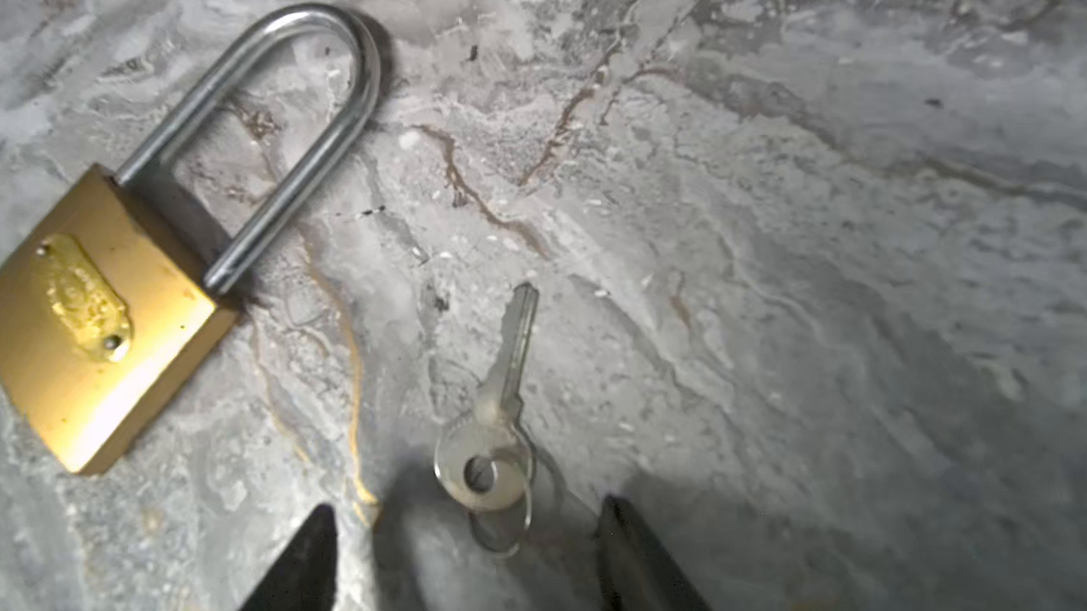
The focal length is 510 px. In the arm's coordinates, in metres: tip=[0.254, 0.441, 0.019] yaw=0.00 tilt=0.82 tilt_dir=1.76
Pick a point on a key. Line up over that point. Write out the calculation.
Key: at (497, 414)
Spot straight below the gripper: (473, 522)
Error right in the image ≈ 0.005 m
Error up in the image ≈ 0.020 m
Image right, in the arm's axes = (cos(yaw), sin(yaw)) = (cos(0.00), sin(0.00)) = (1.000, 0.000)
Image up, in the arm's axes = (-sin(yaw), cos(yaw)) = (0.000, 1.000)
Move = error right * image right + error up * image up = 0.005 * (1.000, 0.000) + 0.020 * (0.000, 1.000) = (0.005, 0.020) m
New position = tip + move = (0.254, 0.441) + (0.005, 0.020) = (0.259, 0.461) m
Distance to move = sqrt(0.005^2 + 0.020^2) = 0.021 m
Lined up before the move (within 0.02 m)? 0.021 >= 0.02, so no
